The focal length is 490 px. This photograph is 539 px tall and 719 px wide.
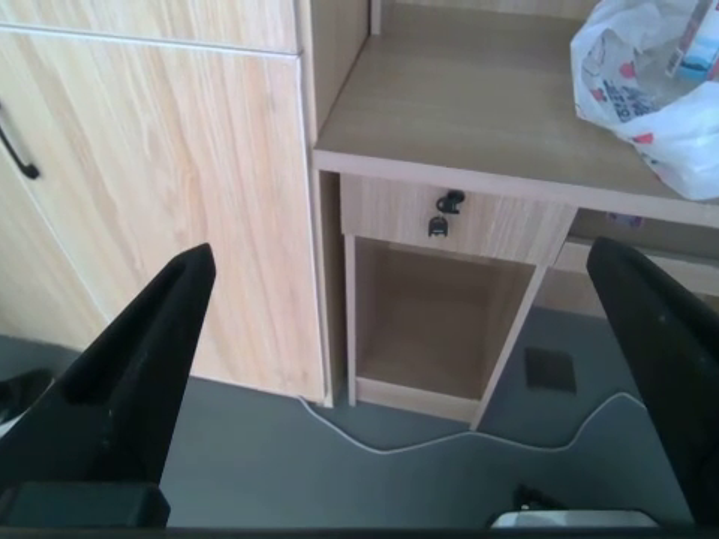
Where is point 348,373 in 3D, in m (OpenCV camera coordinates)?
(-0.026, 0.225, 1.064)

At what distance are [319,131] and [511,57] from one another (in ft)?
1.118

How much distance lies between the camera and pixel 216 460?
99.9 cm

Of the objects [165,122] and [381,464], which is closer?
[165,122]

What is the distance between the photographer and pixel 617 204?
0.558 metres

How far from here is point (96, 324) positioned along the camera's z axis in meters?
0.960

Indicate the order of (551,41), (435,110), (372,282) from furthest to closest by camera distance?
(372,282) > (551,41) > (435,110)

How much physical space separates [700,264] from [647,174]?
0.141 m

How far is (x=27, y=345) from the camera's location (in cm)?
113.8

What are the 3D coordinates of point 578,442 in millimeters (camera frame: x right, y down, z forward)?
(458, 363, 1036)

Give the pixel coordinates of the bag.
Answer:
(685, 90)

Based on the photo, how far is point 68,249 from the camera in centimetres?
80.1

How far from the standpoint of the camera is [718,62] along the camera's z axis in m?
0.612

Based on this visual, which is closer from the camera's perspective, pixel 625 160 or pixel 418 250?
pixel 625 160

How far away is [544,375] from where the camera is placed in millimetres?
1126

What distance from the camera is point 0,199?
0.743 m

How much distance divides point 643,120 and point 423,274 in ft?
2.189

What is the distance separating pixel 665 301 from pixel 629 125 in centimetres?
51.2
